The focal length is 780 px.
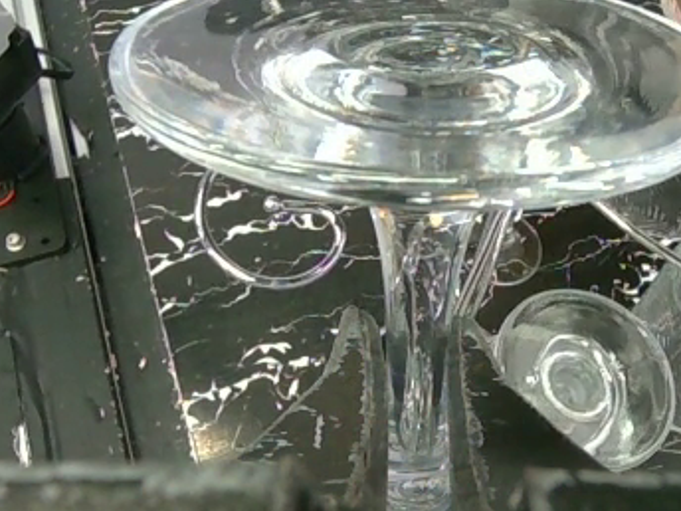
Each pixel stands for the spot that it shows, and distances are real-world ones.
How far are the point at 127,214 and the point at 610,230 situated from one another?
1.319ft

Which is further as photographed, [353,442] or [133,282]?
[133,282]

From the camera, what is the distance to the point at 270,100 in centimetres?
10.7

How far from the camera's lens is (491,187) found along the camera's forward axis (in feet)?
0.29

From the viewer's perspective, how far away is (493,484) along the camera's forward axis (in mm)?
72

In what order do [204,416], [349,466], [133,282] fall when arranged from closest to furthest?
[349,466] < [204,416] < [133,282]

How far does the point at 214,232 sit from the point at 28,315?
0.15m

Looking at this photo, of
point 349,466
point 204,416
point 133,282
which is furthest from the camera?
point 133,282

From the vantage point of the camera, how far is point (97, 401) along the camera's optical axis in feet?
1.87

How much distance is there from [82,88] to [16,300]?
221 mm

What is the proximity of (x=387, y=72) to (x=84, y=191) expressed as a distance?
0.59 m

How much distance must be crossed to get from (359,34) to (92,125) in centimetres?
62.3

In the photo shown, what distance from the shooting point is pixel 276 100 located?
0.352 feet

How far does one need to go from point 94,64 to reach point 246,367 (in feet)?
1.11

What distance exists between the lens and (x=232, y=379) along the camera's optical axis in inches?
22.83

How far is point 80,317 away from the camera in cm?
60.0

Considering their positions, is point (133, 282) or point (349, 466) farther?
point (133, 282)

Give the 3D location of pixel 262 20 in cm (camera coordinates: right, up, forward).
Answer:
(-1.3, 3.9, 13.0)

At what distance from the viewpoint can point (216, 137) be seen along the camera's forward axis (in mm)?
98

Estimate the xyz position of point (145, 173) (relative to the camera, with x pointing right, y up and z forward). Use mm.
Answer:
(-160, 69, 668)

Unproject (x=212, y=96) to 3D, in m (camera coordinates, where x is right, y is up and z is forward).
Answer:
(-0.017, 0.022, 0.107)

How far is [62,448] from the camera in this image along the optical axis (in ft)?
1.81
